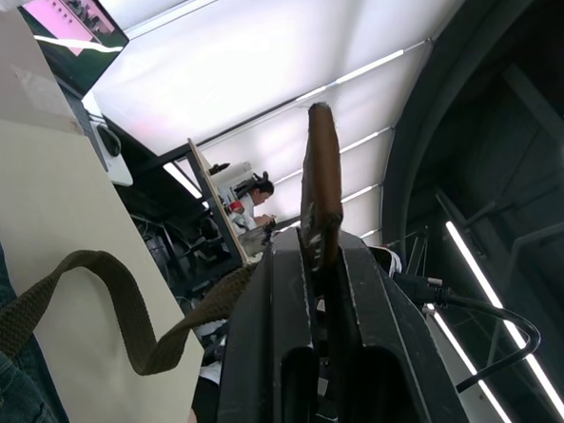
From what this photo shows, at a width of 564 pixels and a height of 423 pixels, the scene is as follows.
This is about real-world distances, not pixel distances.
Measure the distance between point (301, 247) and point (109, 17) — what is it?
1123 millimetres

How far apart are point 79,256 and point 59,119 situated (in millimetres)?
251

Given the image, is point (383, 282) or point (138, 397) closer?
point (383, 282)

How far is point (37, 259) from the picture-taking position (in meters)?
0.309

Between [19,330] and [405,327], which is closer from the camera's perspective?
[405,327]

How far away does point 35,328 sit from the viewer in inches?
10.70

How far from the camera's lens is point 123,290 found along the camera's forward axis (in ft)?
1.324

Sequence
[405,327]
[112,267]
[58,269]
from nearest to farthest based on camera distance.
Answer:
[405,327]
[58,269]
[112,267]

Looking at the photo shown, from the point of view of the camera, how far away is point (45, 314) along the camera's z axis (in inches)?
11.37

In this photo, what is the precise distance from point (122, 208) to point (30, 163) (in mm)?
203

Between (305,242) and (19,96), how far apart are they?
0.474m

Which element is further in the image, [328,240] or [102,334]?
[102,334]

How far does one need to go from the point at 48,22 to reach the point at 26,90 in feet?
1.801

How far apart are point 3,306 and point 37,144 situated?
22.9 centimetres

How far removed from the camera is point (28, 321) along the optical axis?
253 mm

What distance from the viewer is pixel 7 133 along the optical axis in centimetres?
35.7

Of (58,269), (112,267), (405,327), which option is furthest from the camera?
(112,267)

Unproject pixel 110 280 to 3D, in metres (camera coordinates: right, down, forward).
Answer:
(-0.184, 0.074, 0.401)

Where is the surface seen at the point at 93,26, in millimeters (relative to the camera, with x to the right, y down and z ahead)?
(-480, -473, 951)

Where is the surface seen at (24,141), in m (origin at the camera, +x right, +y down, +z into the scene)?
(-0.265, -0.072, 0.382)

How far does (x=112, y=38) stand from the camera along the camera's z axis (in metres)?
1.019

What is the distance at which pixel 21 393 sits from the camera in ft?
0.672

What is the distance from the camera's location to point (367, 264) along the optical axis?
2.94 inches
